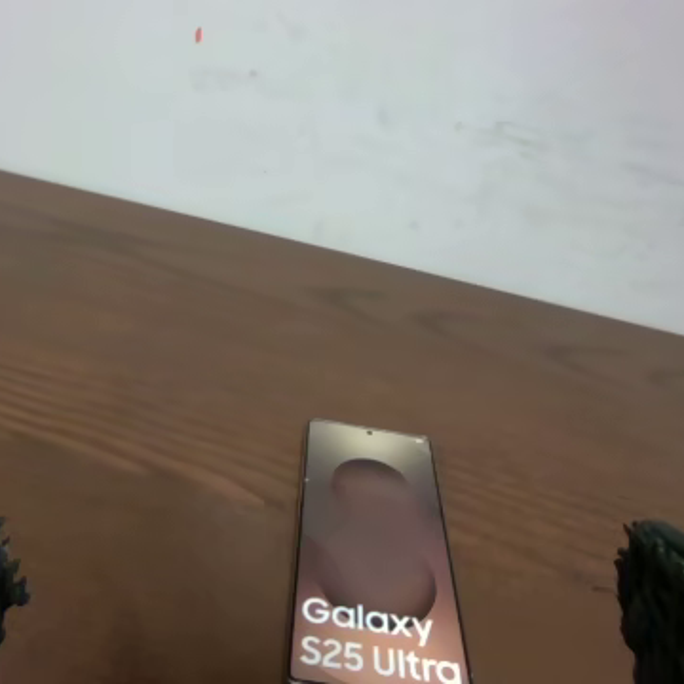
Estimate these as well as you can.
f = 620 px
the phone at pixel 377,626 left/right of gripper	right
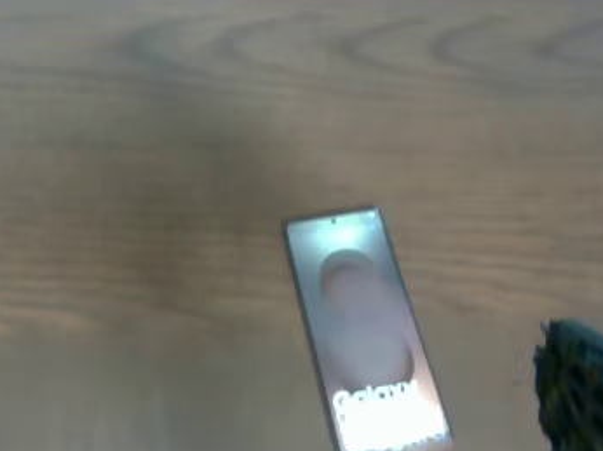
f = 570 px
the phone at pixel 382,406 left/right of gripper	right
